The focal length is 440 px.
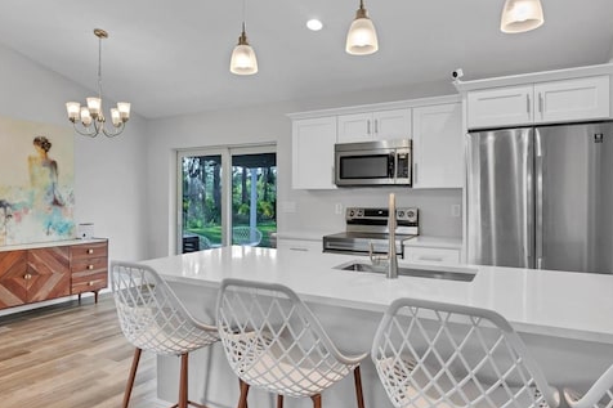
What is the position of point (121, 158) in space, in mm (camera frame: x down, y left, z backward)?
(-616, 2498, -5828)

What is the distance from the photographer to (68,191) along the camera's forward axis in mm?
5121

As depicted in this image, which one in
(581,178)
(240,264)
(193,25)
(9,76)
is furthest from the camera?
(9,76)

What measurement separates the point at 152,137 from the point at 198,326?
490cm

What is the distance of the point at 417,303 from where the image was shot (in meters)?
1.22

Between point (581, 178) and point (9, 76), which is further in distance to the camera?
point (9, 76)

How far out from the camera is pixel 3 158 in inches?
178

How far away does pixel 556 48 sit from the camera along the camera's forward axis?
3.48m

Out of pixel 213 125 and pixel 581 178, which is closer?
pixel 581 178

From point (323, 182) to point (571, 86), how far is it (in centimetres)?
232

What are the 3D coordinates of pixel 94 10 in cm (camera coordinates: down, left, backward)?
(-171, 187, -374)

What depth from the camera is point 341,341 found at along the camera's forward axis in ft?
6.26

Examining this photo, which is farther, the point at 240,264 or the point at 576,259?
the point at 576,259

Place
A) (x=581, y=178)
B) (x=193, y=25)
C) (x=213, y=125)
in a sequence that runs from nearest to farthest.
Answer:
(x=581, y=178)
(x=193, y=25)
(x=213, y=125)

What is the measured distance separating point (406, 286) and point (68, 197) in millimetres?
4659

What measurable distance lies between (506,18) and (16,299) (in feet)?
15.8

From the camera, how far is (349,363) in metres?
1.52

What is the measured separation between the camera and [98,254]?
5.16 meters

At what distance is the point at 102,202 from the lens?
5.60m

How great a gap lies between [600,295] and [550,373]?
36 cm

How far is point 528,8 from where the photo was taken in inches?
62.7

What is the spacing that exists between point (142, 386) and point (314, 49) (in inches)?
120

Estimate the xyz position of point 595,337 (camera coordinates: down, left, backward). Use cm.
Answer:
(36, -79, -122)
